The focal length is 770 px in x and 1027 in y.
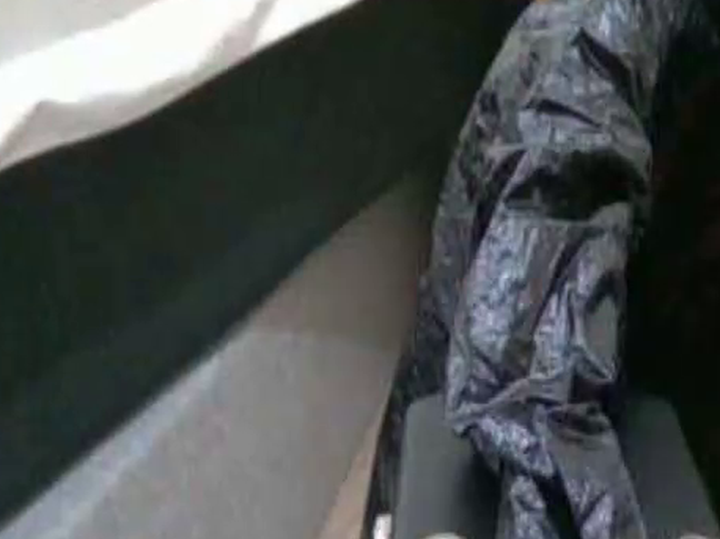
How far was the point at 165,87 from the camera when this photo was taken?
0.414 m

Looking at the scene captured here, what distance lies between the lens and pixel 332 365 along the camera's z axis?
66.8cm

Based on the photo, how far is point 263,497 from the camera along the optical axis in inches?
22.05

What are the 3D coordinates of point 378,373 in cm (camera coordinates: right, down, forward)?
(2.0, 7.6, 74.5)

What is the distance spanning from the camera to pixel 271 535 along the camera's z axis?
56.7 cm

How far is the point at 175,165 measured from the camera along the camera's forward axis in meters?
0.467

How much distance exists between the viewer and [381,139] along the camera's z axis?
0.653 metres

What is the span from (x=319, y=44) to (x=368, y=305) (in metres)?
0.228

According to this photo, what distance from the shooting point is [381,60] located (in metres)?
0.634

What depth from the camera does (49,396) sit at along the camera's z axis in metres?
0.413

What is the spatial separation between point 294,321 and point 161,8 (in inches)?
9.46

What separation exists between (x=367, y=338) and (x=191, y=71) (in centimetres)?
34.3

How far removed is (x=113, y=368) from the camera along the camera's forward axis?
447 millimetres

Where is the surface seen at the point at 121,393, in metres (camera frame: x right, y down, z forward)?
(-0.133, 0.054, 0.453)

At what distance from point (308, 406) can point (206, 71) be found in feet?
0.825

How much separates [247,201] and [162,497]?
0.152 m

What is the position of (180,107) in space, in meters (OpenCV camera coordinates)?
(-0.099, -0.067, 0.461)
